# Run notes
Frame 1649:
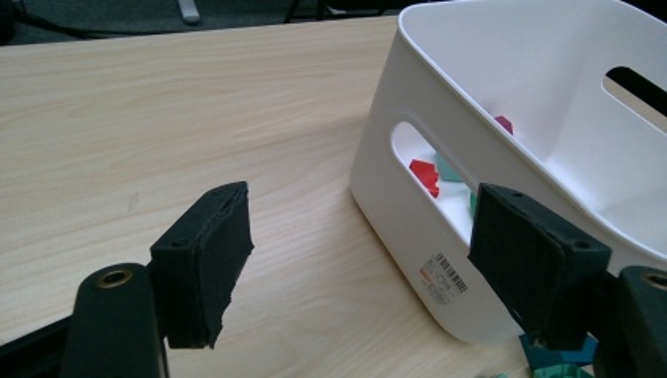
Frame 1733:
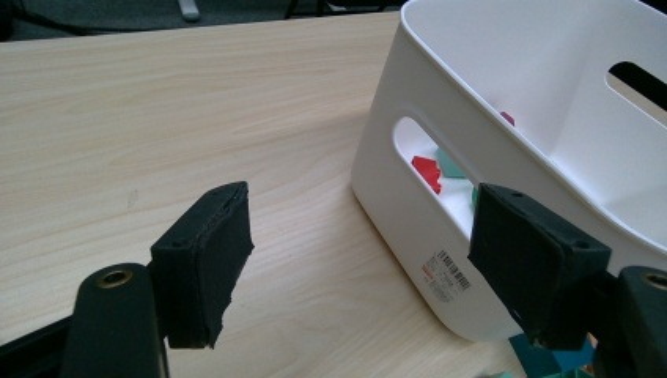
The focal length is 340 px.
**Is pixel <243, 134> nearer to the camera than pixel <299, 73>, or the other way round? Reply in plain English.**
I'd say pixel <243, 134>.

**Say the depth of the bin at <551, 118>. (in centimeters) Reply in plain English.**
Roughly 35.1 cm from the viewpoint.

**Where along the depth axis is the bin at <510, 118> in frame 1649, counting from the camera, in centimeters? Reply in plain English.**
That's 36.2 cm.

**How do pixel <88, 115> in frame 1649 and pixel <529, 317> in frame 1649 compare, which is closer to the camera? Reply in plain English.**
Pixel <529, 317> in frame 1649 is nearer the lens.

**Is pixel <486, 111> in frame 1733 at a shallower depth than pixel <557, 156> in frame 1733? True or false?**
true

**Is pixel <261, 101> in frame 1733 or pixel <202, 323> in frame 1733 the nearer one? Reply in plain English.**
Pixel <202, 323> in frame 1733 is nearer.

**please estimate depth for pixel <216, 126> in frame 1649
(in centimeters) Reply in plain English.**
Roughly 31.1 cm from the viewpoint.

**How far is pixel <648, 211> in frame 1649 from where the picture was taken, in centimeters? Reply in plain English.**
30.1 cm or so.

